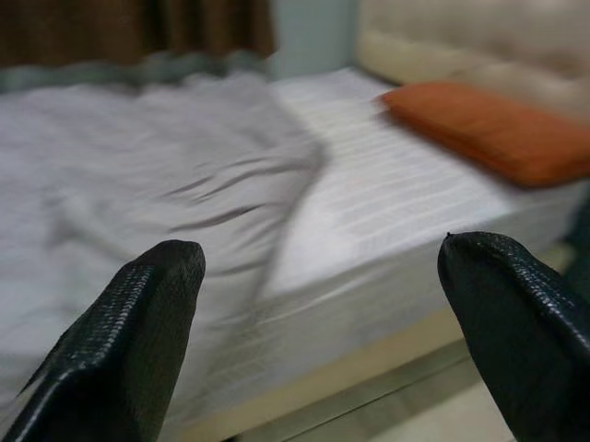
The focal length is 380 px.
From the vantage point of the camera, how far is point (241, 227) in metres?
0.561

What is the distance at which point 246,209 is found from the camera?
1.928ft

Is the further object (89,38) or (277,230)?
(89,38)

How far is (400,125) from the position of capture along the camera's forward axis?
1.000m

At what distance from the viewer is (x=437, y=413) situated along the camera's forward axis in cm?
84.1

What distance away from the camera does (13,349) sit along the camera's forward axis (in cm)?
43.5

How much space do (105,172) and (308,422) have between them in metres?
0.699

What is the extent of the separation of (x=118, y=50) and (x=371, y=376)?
3.471 feet

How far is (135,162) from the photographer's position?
2.683 feet

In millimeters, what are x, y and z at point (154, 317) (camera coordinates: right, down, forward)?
(-27, 18, 69)

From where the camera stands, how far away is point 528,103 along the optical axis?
35.00 inches

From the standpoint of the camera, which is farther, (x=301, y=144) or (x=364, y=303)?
(x=301, y=144)

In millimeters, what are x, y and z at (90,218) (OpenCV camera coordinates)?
(-292, -3, 518)

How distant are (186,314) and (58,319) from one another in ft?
1.544

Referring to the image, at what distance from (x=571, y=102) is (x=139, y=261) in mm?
1011

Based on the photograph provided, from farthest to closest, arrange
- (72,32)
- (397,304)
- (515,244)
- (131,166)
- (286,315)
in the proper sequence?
(72,32), (131,166), (397,304), (286,315), (515,244)

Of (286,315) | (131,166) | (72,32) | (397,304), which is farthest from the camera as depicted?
(72,32)

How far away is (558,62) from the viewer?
2.699ft

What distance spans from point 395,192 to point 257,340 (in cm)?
38.5

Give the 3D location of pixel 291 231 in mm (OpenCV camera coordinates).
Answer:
(-12, 18, 620)

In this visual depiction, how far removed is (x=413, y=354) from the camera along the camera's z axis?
2.669 feet

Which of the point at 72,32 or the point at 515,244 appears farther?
the point at 72,32

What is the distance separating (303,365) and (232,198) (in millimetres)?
311
